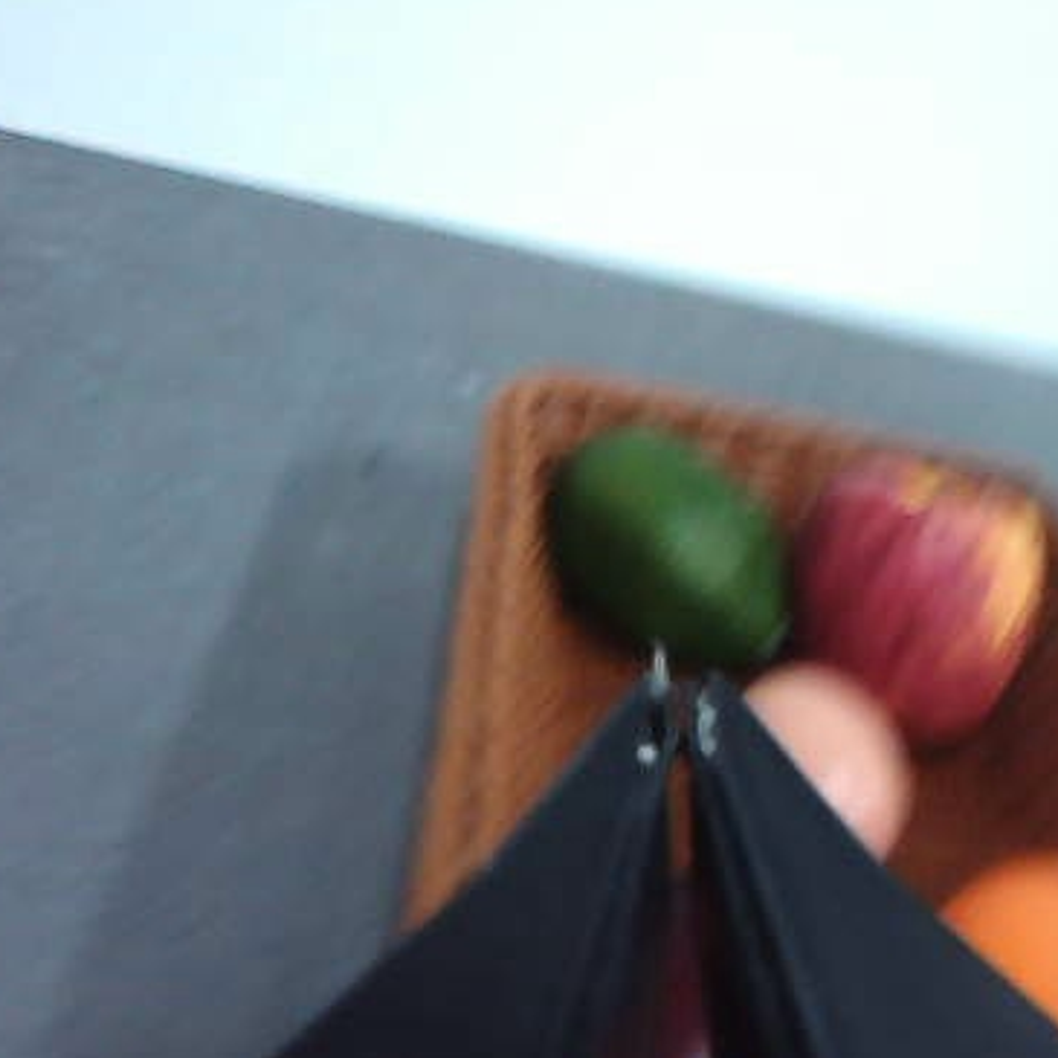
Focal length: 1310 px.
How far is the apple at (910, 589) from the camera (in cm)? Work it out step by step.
Real span ≈ 7.1 cm
Endpoints: (803, 531), (1027, 652)
Apparent span = √((1027 - 803)² + (652 - 531)²) = 255 px
Depth = focal length × real span / apparent span = 1310 × 7.1 / 255 = 36.5 cm
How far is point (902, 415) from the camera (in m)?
0.66
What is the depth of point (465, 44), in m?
0.67
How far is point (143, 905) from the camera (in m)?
0.28
